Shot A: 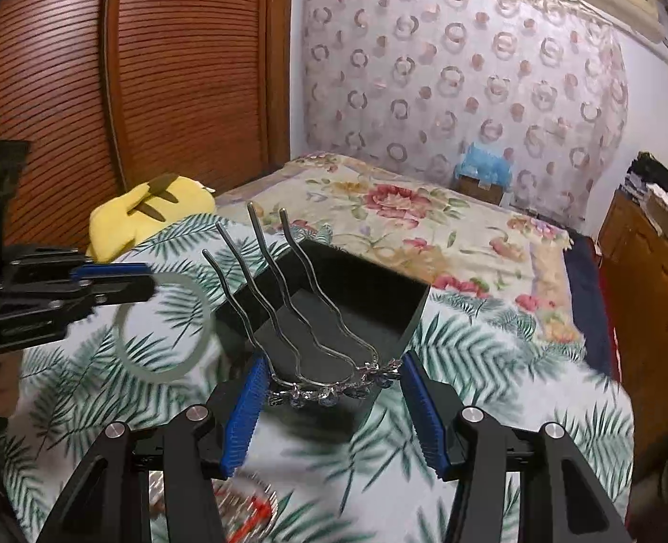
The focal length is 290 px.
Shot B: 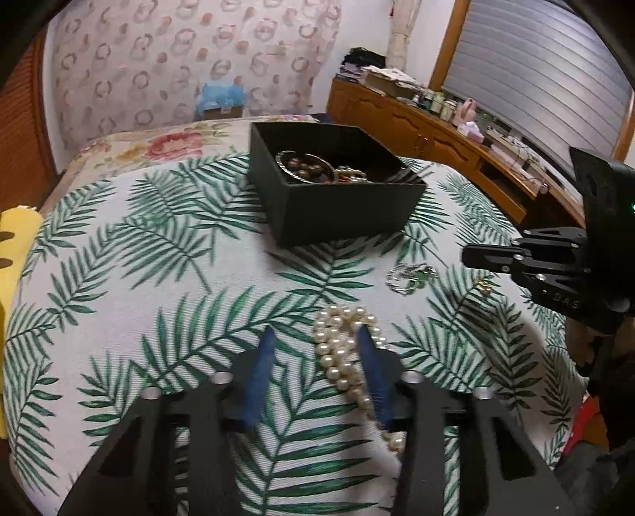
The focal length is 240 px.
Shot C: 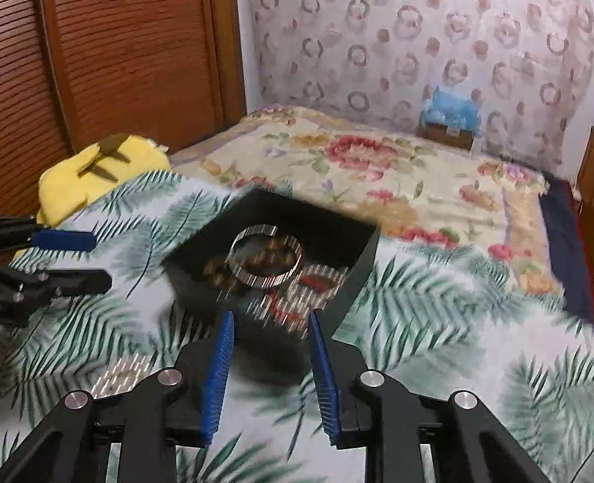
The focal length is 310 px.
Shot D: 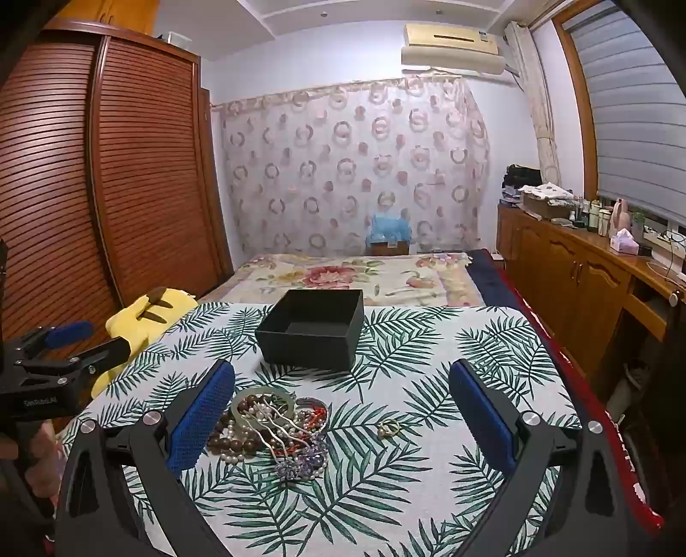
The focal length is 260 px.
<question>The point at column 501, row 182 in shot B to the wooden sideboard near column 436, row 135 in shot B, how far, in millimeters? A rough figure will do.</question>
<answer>The segment joining the point at column 501, row 182 in shot B and the wooden sideboard near column 436, row 135 in shot B has a length of 468mm.</answer>
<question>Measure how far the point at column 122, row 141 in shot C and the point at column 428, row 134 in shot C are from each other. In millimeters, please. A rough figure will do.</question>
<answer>The straight-line distance between the point at column 122, row 141 in shot C and the point at column 428, row 134 in shot C is 1570mm.</answer>
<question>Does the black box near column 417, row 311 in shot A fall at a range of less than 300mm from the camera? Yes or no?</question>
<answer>yes</answer>
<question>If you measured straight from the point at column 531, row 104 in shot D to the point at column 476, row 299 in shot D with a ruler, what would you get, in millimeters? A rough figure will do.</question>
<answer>The actual distance between the point at column 531, row 104 in shot D and the point at column 476, row 299 in shot D is close to 1819mm.</answer>
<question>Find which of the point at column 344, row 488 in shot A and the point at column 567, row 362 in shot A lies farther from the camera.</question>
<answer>As for the point at column 344, row 488 in shot A and the point at column 567, row 362 in shot A, the farther away is the point at column 567, row 362 in shot A.</answer>
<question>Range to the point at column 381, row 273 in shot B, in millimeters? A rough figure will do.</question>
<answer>The camera depth at the point at column 381, row 273 in shot B is 188mm.</answer>
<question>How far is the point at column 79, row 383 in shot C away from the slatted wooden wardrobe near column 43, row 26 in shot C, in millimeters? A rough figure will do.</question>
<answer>Going straight from the point at column 79, row 383 in shot C to the slatted wooden wardrobe near column 43, row 26 in shot C covers 929mm.</answer>
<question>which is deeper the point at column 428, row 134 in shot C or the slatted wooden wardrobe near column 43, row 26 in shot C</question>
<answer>Between the point at column 428, row 134 in shot C and the slatted wooden wardrobe near column 43, row 26 in shot C, the more distant from the lens is the point at column 428, row 134 in shot C.</answer>
